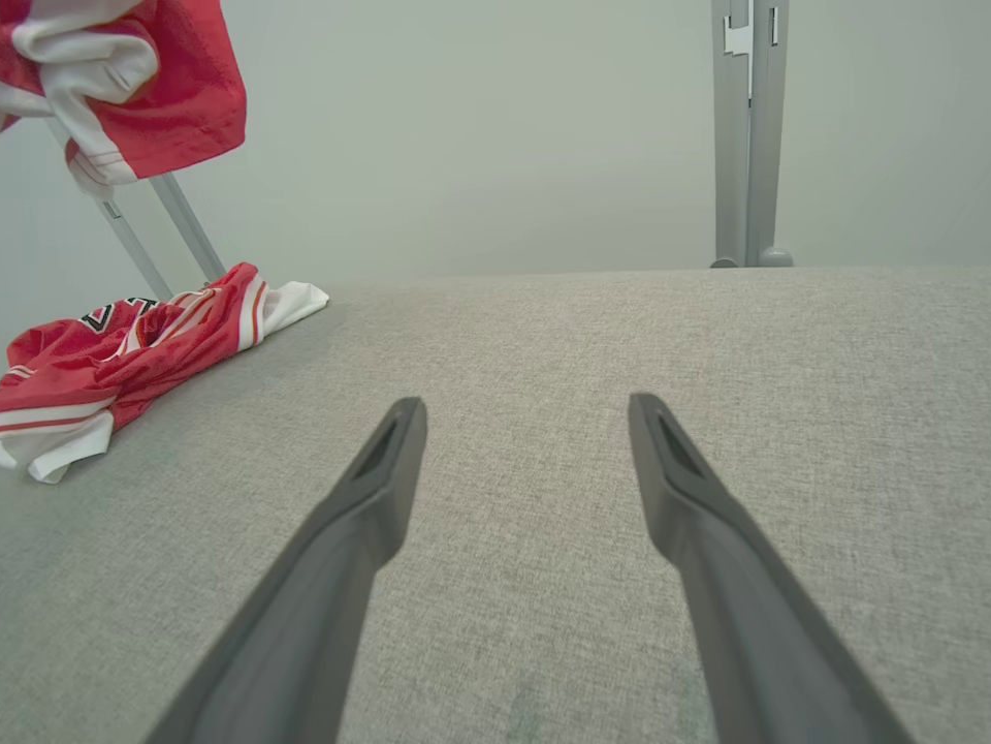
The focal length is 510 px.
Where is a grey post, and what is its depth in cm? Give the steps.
Location: (738, 132)
Endpoints: (714, 133), (781, 133)
Size in the image = 781 - 714 = 67 px
Real size ≈ 7.3 cm
Depth = focal length * real size / size in the image = 510 * 7.3 / 67 = 55.6 cm
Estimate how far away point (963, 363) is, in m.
0.225
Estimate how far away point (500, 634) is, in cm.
17.4
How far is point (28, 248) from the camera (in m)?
0.795
